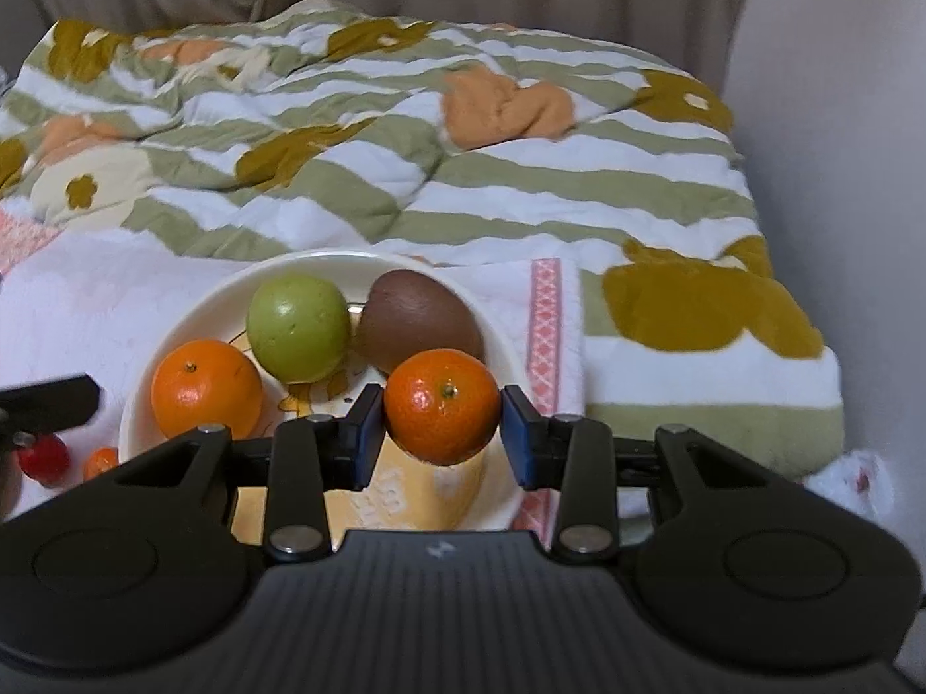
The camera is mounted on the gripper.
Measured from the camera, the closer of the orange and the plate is the orange.
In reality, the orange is 31 mm wide.
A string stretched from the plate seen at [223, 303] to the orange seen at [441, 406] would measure 185 mm.
